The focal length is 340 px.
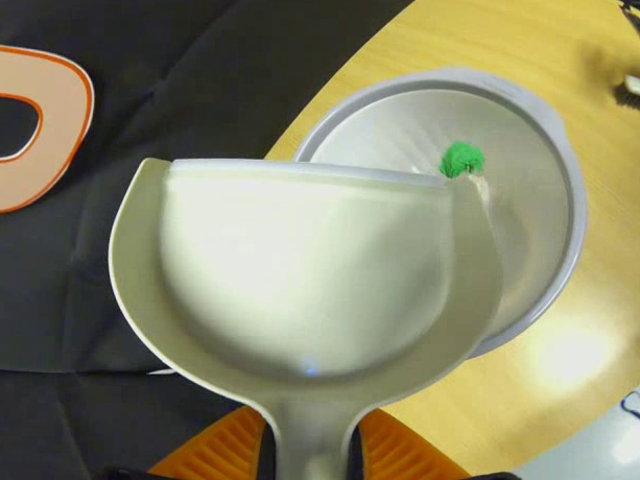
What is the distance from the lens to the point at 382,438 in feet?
0.316

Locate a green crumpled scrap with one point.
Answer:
(461, 160)

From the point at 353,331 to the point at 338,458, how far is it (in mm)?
72

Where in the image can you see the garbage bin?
(555,230)

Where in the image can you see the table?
(618, 188)

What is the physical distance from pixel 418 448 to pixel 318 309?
0.087 m

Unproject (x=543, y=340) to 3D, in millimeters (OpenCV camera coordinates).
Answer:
(259, 124, 305)

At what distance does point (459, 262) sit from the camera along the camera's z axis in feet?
0.526

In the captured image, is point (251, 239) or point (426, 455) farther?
point (251, 239)

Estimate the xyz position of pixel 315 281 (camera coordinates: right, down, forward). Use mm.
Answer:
(-2, 23, 160)

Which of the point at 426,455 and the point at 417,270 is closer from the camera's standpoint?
the point at 426,455

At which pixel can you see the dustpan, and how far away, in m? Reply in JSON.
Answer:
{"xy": [305, 271], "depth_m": 0.161}

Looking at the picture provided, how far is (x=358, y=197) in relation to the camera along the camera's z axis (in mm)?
169

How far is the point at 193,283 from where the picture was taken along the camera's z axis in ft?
0.514

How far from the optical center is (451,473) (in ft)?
0.233

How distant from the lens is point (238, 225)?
16.4 centimetres

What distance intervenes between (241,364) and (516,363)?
1.100ft

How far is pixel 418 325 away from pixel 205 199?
131mm

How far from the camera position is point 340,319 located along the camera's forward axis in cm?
15.5

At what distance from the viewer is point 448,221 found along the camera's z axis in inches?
6.68

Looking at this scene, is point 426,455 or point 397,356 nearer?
point 426,455
